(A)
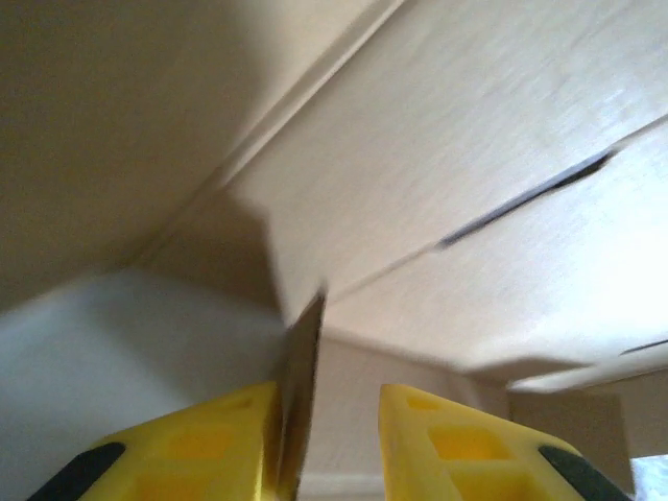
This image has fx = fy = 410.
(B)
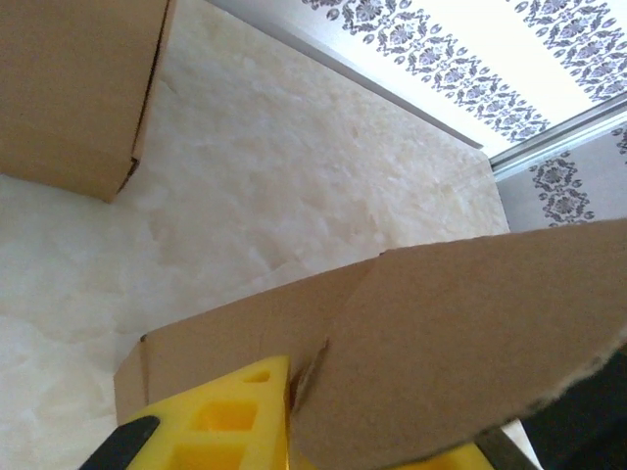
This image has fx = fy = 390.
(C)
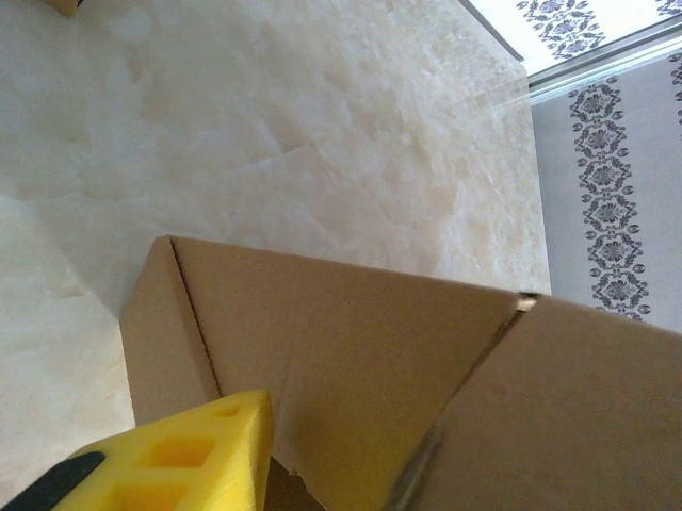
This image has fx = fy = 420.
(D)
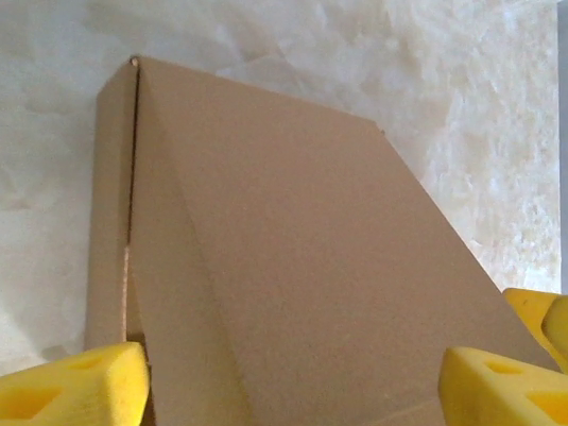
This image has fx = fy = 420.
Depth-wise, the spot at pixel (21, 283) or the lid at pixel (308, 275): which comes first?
lid at pixel (308, 275)
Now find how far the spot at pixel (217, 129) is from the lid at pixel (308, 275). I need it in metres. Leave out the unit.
0.068
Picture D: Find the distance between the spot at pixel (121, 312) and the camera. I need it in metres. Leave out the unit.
0.170
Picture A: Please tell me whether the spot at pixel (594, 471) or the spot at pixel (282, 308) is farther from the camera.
spot at pixel (282, 308)
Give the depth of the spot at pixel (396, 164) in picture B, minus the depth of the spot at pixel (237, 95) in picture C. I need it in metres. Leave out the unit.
0.240
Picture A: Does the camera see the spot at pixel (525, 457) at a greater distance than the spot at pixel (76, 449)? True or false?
false
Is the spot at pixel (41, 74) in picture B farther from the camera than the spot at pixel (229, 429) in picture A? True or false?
true
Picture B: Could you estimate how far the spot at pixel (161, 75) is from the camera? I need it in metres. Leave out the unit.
0.305
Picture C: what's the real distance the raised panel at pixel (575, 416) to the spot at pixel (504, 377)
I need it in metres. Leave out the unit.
0.011
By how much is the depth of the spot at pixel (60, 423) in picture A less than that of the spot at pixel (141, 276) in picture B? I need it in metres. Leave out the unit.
0.156
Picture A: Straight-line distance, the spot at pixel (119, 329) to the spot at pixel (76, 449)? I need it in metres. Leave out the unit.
0.027
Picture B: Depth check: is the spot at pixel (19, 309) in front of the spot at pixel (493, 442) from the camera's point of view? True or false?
false
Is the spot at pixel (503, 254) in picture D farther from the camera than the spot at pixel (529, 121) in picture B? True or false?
false
